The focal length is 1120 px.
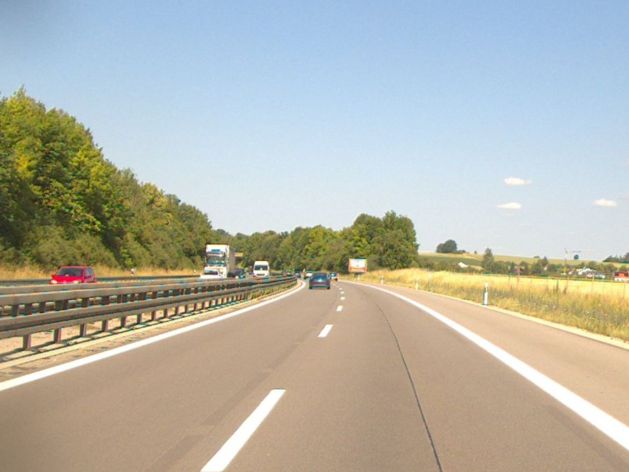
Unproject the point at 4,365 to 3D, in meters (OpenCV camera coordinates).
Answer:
(-4.75, 1.90, 17.70)

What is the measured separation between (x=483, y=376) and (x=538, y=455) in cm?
693

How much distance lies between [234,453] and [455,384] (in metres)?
6.10

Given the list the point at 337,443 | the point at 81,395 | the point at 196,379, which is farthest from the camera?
the point at 196,379

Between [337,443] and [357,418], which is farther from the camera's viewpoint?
[357,418]

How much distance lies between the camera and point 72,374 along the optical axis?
54.2 feet

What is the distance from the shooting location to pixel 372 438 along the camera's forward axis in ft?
33.6

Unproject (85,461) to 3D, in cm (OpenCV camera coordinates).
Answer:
(-181, 171, 904)

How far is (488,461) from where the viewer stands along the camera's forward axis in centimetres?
891

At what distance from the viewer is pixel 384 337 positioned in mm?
25141

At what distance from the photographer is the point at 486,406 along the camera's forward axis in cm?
1253

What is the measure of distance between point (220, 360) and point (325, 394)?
5.55m

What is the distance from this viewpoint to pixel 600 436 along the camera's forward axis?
1023 cm

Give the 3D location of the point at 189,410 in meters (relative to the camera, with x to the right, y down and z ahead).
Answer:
(-1.34, 1.79, 12.20)

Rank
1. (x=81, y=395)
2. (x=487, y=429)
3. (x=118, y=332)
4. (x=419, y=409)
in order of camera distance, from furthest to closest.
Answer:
(x=118, y=332) > (x=81, y=395) > (x=419, y=409) > (x=487, y=429)

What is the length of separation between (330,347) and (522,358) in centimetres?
436

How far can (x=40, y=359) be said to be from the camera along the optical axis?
18.9 m

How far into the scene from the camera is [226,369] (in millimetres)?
17256

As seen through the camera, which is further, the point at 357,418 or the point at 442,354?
the point at 442,354

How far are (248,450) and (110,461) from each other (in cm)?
116

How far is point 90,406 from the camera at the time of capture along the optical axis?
12719 mm

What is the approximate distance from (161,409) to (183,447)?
2677 mm

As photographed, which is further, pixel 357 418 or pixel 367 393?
pixel 367 393
